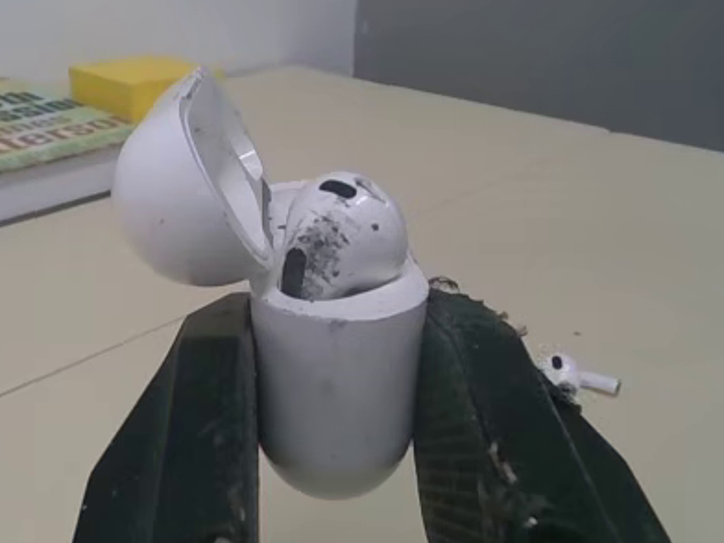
Q1. Say whether the surface at [449, 207] sits closer to the lens than the surface at [311, 403] does. Write 1 for yes and 0 for no.
A1. 0

Q2. Say whether the surface at [540, 122] sits closer to the lens than the surface at [368, 205] does. Write 1 for yes and 0 for no.
A2. 0

Q3. The earbud case at [337, 385] — depth?
A3. Roughly 77 millimetres

Q4. Depth to the surface at [265, 252], please.
A4. Roughly 75 millimetres

Q5. How far back from the lens is the surface at [124, 451]?
A5. Roughly 64 millimetres

Q6. How far away from the viewer does the surface at [276, 316] sit?
A6. Roughly 76 millimetres

